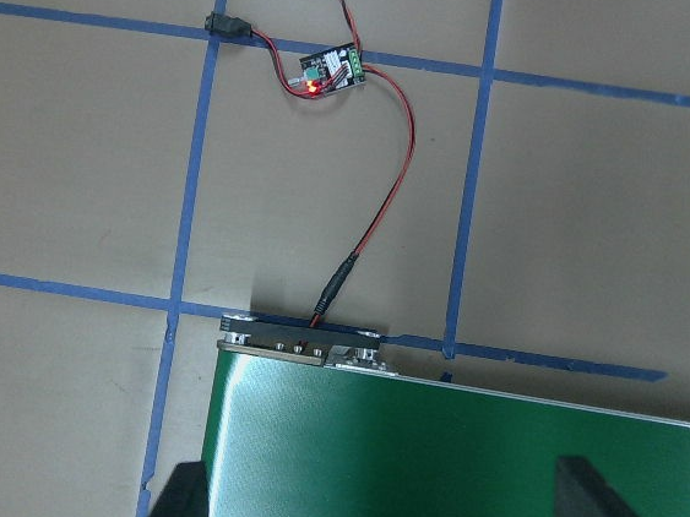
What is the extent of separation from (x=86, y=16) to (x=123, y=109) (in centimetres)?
9.0

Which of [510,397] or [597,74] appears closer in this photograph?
[510,397]

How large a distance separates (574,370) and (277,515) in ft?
0.892

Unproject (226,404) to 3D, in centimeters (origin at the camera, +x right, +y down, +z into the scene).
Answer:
(-8.8, 10.8, 41.5)

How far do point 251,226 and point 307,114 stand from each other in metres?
0.108

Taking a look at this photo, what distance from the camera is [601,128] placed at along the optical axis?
19.56 inches

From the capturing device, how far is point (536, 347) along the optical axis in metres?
0.488

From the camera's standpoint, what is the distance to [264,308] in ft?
1.601

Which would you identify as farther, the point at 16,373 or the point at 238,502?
the point at 16,373

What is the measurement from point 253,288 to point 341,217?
0.098m

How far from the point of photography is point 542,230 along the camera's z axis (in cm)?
49.3

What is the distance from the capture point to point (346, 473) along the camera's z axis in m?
0.413

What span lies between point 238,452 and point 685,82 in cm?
48.3

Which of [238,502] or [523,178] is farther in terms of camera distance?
[523,178]

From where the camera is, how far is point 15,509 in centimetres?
47.9

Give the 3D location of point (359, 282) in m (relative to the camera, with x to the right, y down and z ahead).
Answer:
(0.013, 0.021, 0.489)

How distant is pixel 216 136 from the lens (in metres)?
0.495

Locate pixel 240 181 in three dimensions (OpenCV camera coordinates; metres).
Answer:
(-0.091, -0.067, 0.493)

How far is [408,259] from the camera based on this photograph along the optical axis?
491 mm

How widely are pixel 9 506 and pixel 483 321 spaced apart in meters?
0.439

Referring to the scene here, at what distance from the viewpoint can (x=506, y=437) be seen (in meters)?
0.415
